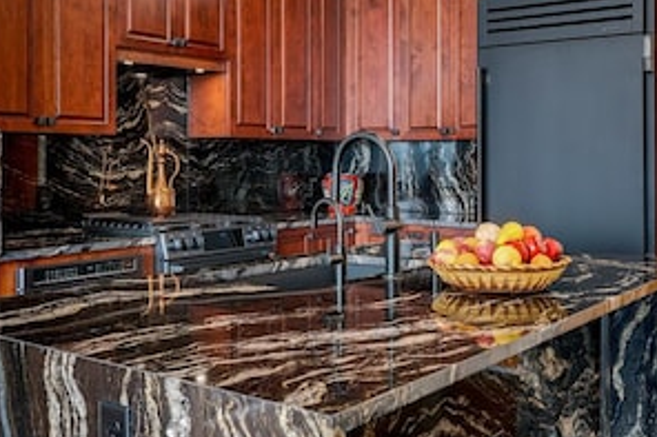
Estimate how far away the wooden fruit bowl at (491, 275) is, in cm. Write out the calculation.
Endpoints: (429, 267), (570, 263)
Physical size ≈ 33.2 cm
Size in the image = √((570 − 429)² + (267 − 263)²) = 141 px
Focal length ≈ 830 px
Depth = focal length × physical size / size in the image = 830 × 33.2 / 141 = 195.4 cm
